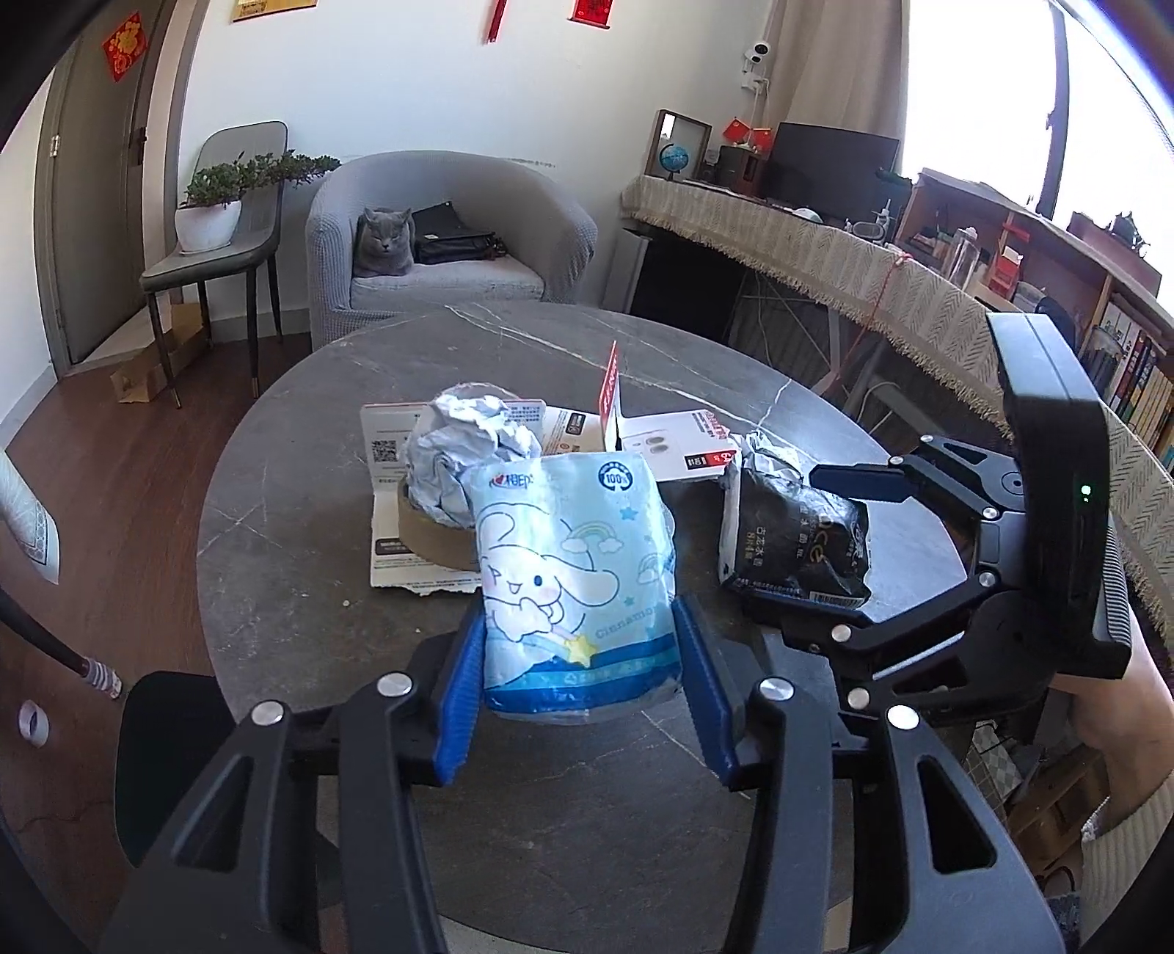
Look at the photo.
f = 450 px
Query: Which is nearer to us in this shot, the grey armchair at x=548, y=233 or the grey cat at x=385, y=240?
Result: grey cat
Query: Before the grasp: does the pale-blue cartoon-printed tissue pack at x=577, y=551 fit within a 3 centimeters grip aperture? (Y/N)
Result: N.
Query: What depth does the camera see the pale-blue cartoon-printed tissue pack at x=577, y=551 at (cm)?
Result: 12.2
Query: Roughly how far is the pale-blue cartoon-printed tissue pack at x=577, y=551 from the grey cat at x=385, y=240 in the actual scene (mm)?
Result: 987
